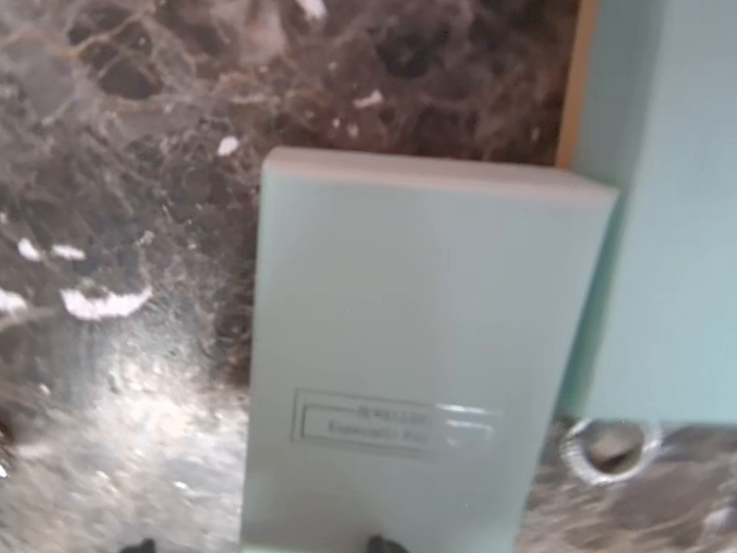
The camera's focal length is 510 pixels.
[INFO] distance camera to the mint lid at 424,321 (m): 0.085
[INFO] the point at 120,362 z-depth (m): 0.112
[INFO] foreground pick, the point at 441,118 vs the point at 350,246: point at 350,246
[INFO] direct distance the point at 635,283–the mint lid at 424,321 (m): 0.032
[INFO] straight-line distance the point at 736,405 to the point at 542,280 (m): 0.040
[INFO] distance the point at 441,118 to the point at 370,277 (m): 0.041
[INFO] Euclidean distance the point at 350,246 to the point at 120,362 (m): 0.068
